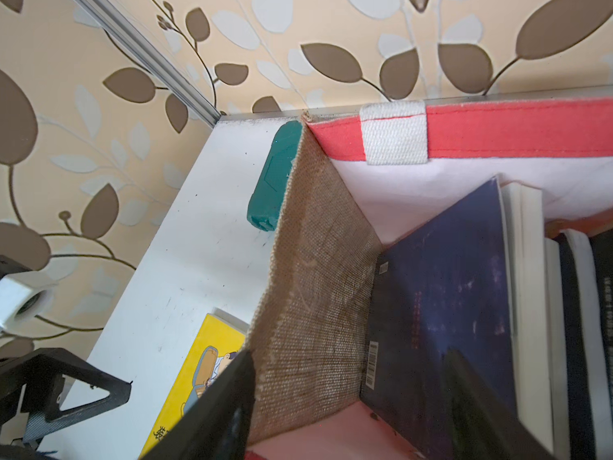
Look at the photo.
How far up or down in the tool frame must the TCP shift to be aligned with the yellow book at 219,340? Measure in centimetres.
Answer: 27 cm down.
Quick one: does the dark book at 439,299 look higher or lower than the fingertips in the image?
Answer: Higher.
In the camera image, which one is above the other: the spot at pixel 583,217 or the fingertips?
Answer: The spot at pixel 583,217.
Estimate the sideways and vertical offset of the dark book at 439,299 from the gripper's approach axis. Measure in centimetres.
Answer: 7 cm right and 5 cm down.
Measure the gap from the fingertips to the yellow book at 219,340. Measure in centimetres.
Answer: About 41 cm.
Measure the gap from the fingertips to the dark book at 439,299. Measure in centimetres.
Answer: About 12 cm.
